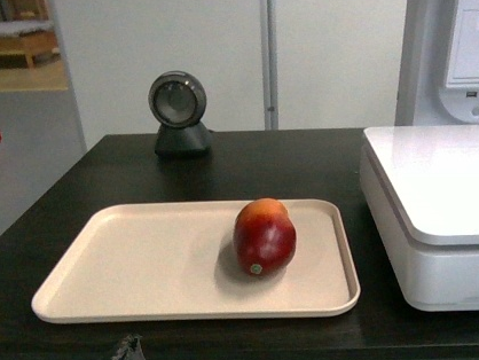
Question: Which is closest to the camera between the round black scanner and the checkout?
A) the round black scanner B) the checkout
Answer: B

Question: What's the camera's distance to the beige tray?
A) 48.2 cm B) 26.9 cm
Answer: A

Question: Would a ruler show the glossy dark red oval mango as wider than 11 cm?
A) No B) Yes
Answer: A

